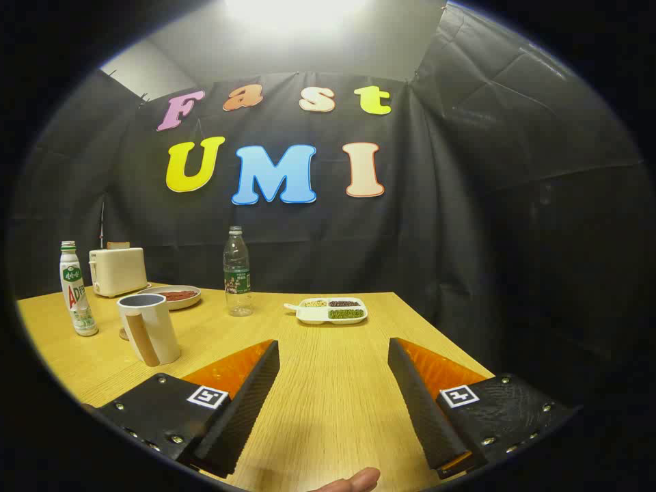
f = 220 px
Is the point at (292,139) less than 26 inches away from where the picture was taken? No.
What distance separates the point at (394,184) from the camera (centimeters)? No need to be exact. 93
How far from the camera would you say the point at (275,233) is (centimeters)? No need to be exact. 89
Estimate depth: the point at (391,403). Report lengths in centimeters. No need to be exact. 17
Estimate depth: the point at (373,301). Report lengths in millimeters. 598
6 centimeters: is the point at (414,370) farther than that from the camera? Yes.
